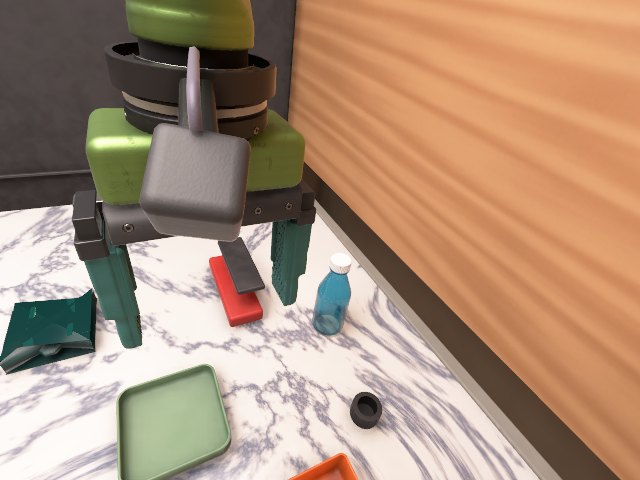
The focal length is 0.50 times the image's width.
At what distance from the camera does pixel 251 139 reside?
154mm

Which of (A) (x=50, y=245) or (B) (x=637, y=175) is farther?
(A) (x=50, y=245)

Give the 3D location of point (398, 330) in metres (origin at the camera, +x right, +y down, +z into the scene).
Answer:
(0.151, 0.175, 0.639)

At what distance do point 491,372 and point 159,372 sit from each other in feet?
4.149

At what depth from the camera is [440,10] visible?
1.683ft

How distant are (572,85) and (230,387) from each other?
0.597 meters

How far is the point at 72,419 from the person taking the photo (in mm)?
443

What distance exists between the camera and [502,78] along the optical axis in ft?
1.462

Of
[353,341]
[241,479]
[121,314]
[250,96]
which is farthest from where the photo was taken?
[353,341]

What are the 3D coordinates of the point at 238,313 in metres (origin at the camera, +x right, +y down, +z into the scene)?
(-0.145, 0.131, 0.589)

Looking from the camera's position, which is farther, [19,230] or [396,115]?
[19,230]

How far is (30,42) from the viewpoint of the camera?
0.724 metres

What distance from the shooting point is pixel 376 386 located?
0.539 m

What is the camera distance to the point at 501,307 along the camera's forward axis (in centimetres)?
50.6

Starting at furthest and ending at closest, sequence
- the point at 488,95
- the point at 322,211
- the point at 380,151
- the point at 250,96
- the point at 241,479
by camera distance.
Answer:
the point at 322,211 → the point at 380,151 → the point at 488,95 → the point at 241,479 → the point at 250,96

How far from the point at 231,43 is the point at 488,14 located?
0.472m

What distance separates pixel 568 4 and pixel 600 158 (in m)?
0.174

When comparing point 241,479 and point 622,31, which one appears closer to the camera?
point 622,31

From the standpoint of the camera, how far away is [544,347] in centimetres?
45.7

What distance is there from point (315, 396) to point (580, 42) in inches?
22.19

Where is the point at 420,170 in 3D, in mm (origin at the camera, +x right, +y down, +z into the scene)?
(184, -127, 607)

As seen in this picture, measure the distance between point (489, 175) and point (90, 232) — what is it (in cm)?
49.5

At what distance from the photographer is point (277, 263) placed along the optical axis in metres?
0.246
